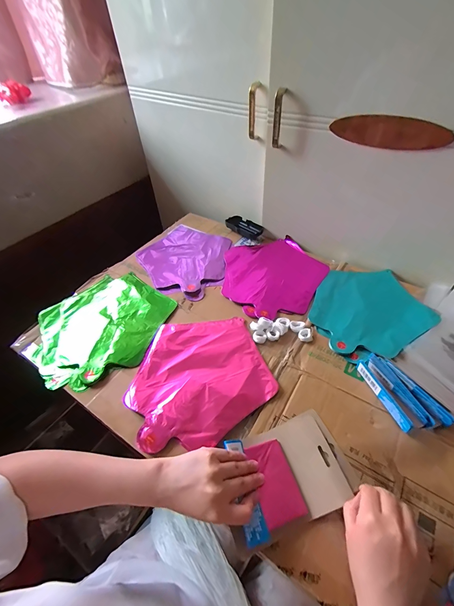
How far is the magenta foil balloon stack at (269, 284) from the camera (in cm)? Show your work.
Endpoints: (224, 271), (329, 271)
Real span ≈ 24.2 cm
Span in pixels = 329 − 224 = 105 px
Focal length ≈ 280 px
Distance from the camera = focal length × real span ÷ span in pixels = 280 × 24.2 ÷ 105 = 64.5 cm
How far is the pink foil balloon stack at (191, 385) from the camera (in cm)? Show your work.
Endpoints: (125, 392), (277, 391)
Real span ≈ 25.9 cm
Span in pixels = √((277 − 125)² + (392 − 391)²) = 152 px
Distance from the camera = focal length × real span ÷ span in pixels = 280 × 25.9 ÷ 152 = 47.7 cm
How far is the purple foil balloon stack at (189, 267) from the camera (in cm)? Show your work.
Endpoints: (136, 253), (223, 278)
Real span ≈ 22.5 cm
Span in pixels = √((223 − 136)² + (278 − 253)²) = 91 px
Distance from the camera = focal length × real span ÷ span in pixels = 280 × 22.5 ÷ 91 = 69.2 cm
